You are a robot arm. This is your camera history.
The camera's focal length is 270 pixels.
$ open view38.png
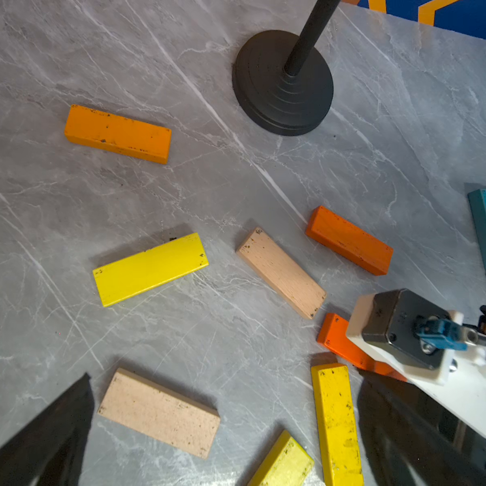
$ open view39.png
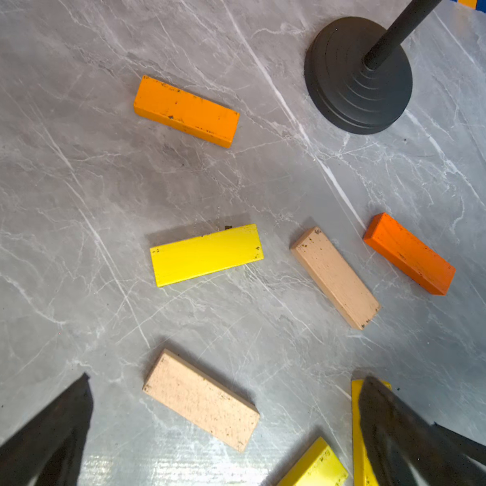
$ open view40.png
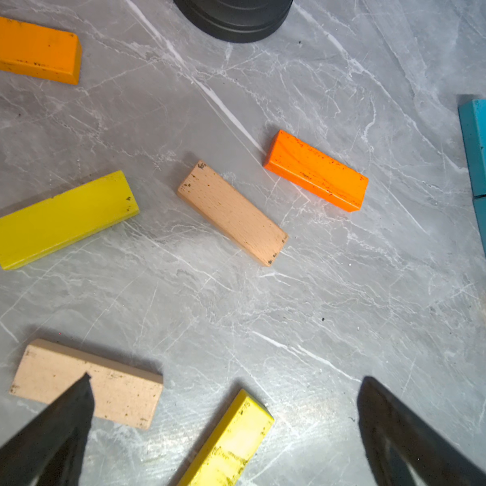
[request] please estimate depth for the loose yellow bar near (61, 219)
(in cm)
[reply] About 18 centimeters
